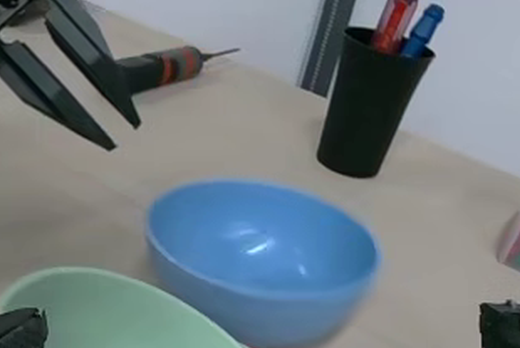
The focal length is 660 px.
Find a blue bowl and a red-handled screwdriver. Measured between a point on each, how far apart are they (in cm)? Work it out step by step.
Blue bowl: pixel (264, 263), depth ~ 42.0 cm
Red-handled screwdriver: pixel (171, 63), depth ~ 70.4 cm
Difference in the image plane ~ 22.0 cm
Depth difference = 70.4 - 42.0 = 28.4 cm
Distance = sqrt(difference in the image plane**2 + depth difference**2) = sqrt(22.0**2 + 28.4**2) = 35.9 cm
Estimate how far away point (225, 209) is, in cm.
41.6
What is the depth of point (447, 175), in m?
0.659
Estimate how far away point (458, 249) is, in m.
0.532
